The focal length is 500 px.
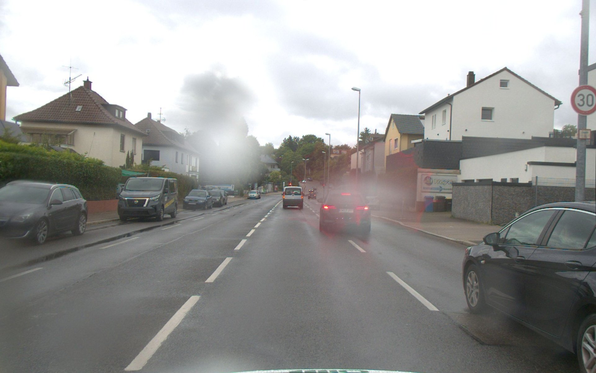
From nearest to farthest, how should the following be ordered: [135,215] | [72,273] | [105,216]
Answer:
[72,273]
[135,215]
[105,216]

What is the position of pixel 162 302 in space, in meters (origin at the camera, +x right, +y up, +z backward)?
(-1.93, -1.55, -6.88)

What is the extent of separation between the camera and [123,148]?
1888 inches

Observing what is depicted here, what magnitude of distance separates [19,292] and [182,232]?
1039 centimetres

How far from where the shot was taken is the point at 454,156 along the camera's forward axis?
117 ft

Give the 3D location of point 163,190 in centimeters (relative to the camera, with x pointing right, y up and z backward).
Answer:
(-640, -32, -2306)

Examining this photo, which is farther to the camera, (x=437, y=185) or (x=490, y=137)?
(x=490, y=137)

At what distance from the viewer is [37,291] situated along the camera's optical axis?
7426mm

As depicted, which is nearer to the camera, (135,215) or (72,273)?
(72,273)

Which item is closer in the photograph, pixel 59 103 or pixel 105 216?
pixel 105 216

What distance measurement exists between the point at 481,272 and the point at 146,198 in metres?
18.2

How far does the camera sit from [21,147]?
19596mm

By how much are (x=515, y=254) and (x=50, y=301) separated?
5945 millimetres

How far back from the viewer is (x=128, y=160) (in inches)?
1730

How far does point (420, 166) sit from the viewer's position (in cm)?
3622

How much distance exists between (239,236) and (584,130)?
2310 cm

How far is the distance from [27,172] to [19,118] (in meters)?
30.4

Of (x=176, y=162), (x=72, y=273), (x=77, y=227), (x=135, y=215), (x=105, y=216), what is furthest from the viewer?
(x=176, y=162)

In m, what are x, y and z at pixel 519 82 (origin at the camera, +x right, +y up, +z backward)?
(18.81, 8.30, -43.46)

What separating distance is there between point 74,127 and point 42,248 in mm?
35729

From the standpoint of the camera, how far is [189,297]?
7065 mm

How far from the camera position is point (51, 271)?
29.7 feet

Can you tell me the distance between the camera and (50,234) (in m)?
13.2
